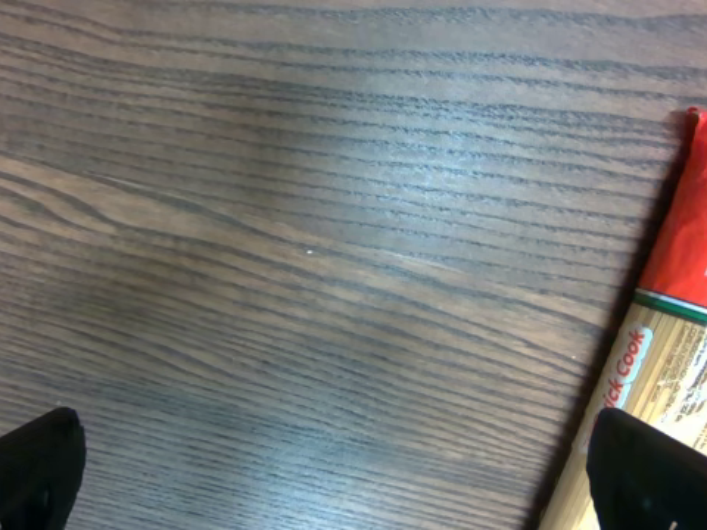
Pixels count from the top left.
far object the point at <92, 65> vs the point at <394, 455>: the point at <394, 455>
depth at the point at <150, 386>: 176 millimetres
depth reading for the point at <86, 109>: 160 millimetres
the point at <30, 387> distance from viewpoint: 172 millimetres
the point at <37, 72> to the point at <92, 65> straight line: 19 millimetres
measured depth of the point at <335, 161>: 169 millimetres
